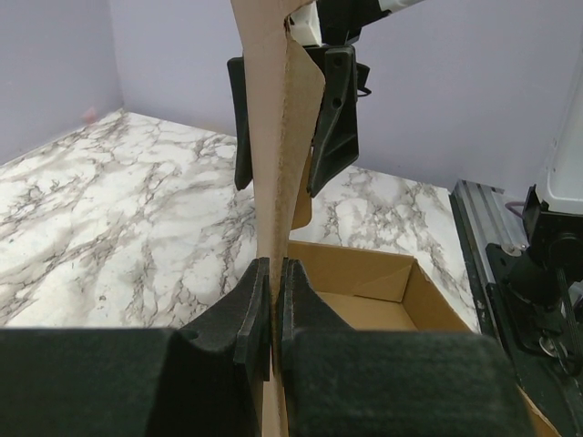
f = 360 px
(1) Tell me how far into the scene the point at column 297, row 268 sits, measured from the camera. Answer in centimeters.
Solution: 13.1
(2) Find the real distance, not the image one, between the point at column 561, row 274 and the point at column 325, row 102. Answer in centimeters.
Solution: 33.8
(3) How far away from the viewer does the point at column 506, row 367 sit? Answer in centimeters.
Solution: 3.3
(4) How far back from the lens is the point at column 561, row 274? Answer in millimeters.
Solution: 404
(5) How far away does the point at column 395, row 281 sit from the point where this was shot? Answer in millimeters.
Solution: 414
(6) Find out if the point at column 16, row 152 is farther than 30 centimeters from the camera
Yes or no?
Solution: yes
